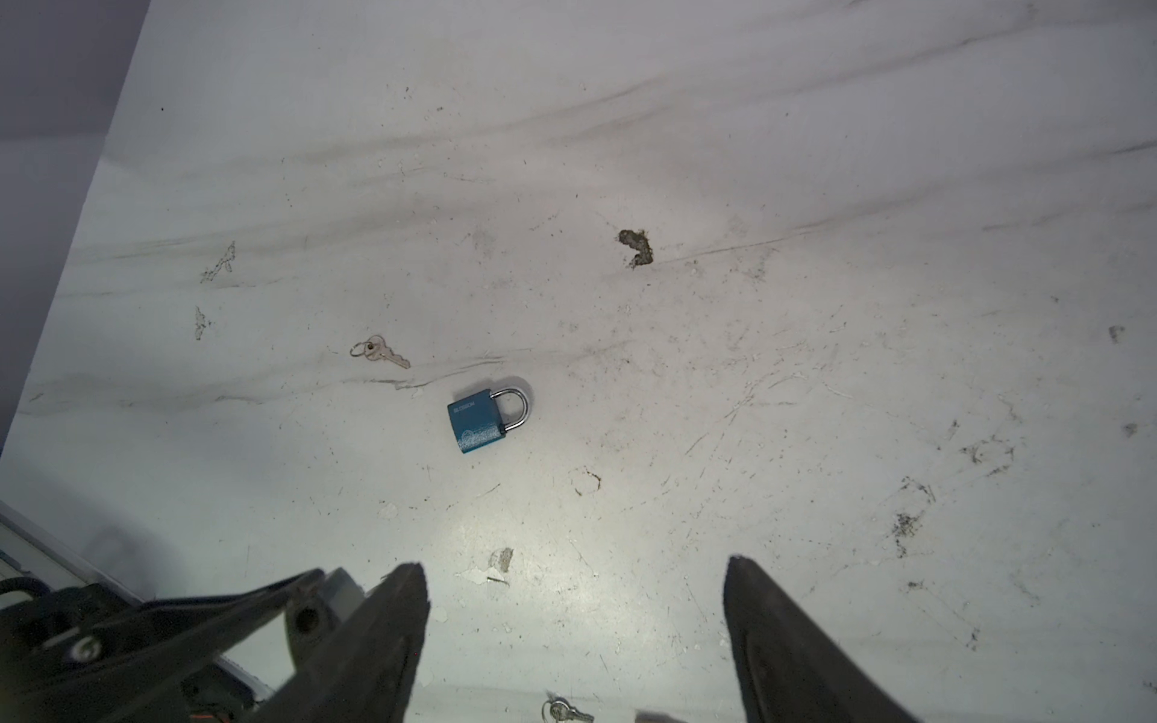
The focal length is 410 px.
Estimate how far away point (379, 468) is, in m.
0.334
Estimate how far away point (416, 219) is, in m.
0.337
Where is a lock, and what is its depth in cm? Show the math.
Pixel: (476, 417)
Edges: (480, 392), (499, 439)
Apparent size = √((499 − 480)² + (439 − 392)²) = 51 px
Real size ≈ 3.6 cm
Depth = focal length × real size ÷ apparent size = 410 × 3.6 ÷ 51 = 28.9 cm
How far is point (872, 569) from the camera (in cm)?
27.1
